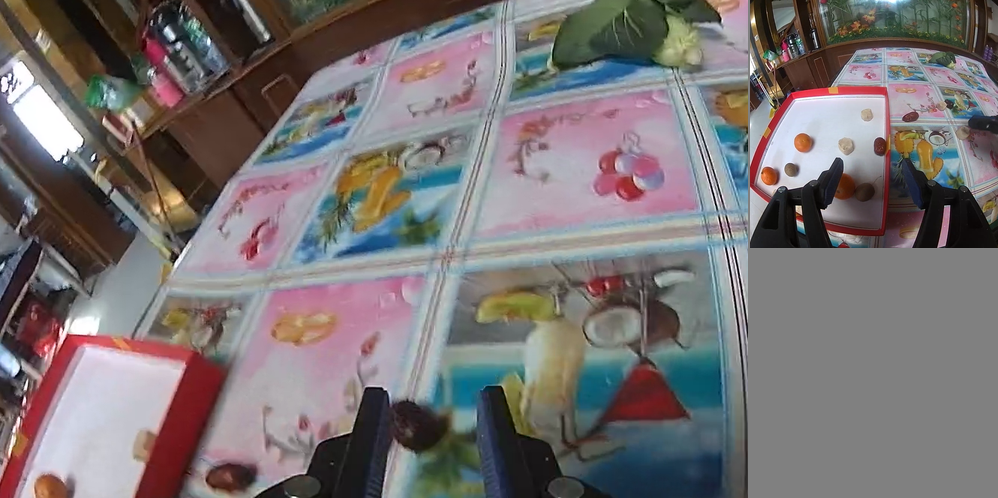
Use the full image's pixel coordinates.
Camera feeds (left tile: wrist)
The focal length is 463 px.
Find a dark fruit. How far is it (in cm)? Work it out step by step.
Position in the image: (411, 425)
Opposite edges: (405, 449), (427, 405)
Apparent size = sqrt((427 - 405)**2 + (449 - 405)**2) = 49 px
Real size ~ 2.0 cm
Depth = focal length * real size / apparent size = 463 * 2.0 / 49 = 18.9 cm
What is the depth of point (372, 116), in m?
0.433
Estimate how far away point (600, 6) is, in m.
0.300
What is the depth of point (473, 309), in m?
0.224
